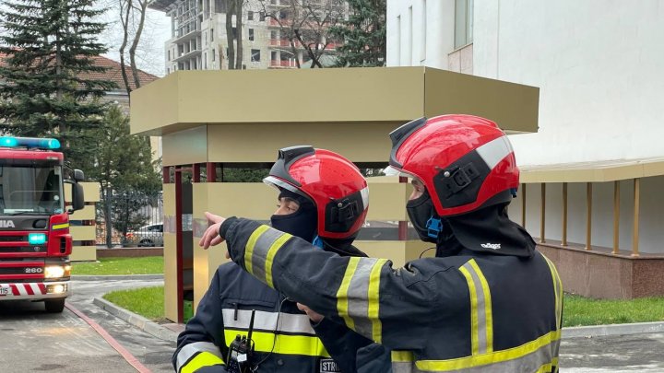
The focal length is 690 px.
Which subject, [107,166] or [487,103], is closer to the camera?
[487,103]

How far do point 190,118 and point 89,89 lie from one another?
21694 millimetres

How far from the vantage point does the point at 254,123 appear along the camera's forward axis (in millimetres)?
8719

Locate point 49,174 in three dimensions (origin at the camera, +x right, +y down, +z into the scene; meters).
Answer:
(-4.85, -0.21, 11.75)

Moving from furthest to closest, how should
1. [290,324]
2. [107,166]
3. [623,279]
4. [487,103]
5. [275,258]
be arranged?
[107,166]
[623,279]
[487,103]
[290,324]
[275,258]

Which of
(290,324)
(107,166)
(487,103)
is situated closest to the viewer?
(290,324)

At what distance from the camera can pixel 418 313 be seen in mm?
1780

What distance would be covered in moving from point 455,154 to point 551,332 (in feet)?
2.00

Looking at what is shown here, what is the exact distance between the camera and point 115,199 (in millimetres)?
25609

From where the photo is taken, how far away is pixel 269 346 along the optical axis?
2518mm

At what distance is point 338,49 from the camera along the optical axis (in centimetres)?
3547

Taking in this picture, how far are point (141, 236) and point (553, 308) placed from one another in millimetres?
25486

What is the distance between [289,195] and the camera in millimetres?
2701

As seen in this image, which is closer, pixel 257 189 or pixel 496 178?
pixel 496 178

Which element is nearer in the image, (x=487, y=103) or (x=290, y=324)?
(x=290, y=324)

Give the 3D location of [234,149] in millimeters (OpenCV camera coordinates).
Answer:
(-1256, -476, 8844)

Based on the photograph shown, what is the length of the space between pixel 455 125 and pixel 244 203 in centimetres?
683

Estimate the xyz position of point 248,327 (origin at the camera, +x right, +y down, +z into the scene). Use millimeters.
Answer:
(-310, 525, 2549)

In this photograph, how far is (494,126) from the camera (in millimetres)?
2148

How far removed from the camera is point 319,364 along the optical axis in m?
2.52

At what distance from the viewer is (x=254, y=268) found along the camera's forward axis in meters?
1.96

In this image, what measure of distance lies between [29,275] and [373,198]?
6.35 meters

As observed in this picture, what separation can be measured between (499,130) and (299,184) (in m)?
0.86
